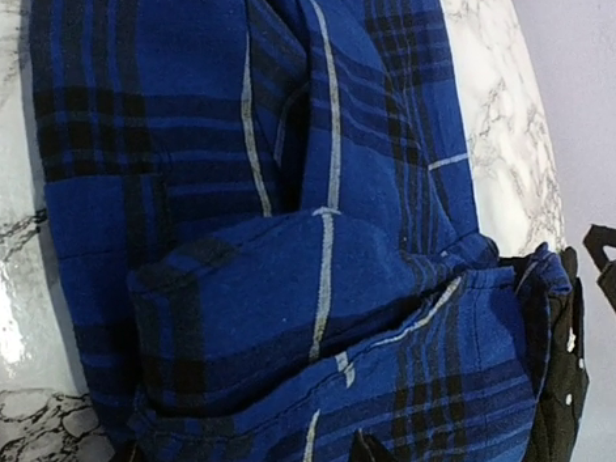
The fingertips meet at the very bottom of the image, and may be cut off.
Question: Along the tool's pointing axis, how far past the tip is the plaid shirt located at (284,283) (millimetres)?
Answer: ~27 mm

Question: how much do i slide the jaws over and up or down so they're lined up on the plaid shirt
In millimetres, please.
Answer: 8 mm to the right and 32 mm up

